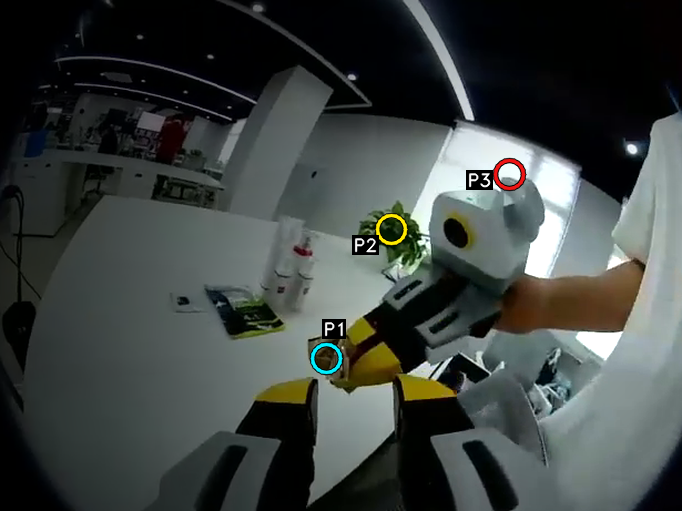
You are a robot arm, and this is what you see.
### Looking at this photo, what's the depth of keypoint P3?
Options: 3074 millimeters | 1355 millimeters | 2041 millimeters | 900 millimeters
2041 millimeters

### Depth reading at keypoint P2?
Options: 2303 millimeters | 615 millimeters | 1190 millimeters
1190 millimeters

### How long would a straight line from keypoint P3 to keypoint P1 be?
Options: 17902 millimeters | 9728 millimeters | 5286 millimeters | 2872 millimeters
2872 millimeters

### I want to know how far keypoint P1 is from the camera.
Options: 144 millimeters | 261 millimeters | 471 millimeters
144 millimeters

